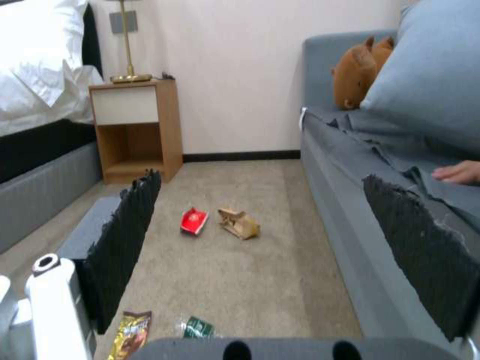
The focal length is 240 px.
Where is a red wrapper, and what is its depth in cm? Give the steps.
Pixel: (193, 221)
Edge pixels: (182, 217), (204, 225)
Apparent size = √((204 − 182)² + (225 − 217)²) = 23 px
Physical size ≈ 9.2 cm
Depth = focal length × physical size ÷ apparent size = 240 × 9.2 ÷ 23 = 96.0 cm
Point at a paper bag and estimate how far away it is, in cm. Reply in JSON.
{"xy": [238, 224], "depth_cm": 94.1}
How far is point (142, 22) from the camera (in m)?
1.569
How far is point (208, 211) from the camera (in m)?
1.121
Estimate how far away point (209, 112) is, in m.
1.645
